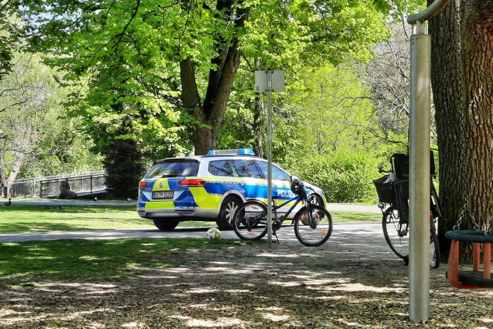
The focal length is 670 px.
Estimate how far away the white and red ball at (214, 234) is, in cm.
1261.7
